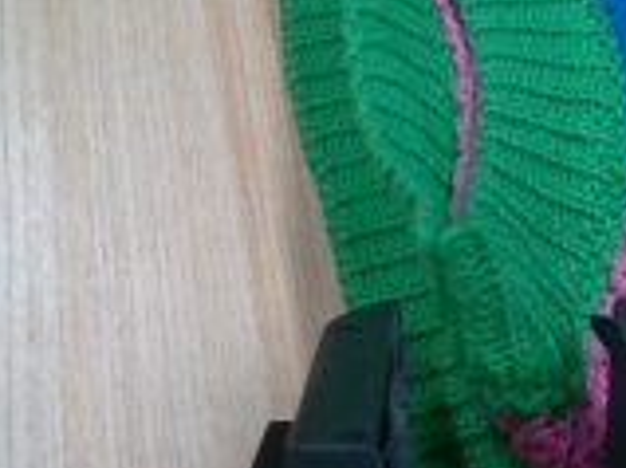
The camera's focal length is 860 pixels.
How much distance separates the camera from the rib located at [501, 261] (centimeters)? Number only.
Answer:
9.9
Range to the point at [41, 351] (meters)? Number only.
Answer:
0.127
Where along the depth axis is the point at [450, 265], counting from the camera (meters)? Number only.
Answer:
0.099
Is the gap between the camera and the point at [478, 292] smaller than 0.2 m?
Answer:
yes
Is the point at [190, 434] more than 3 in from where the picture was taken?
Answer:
yes
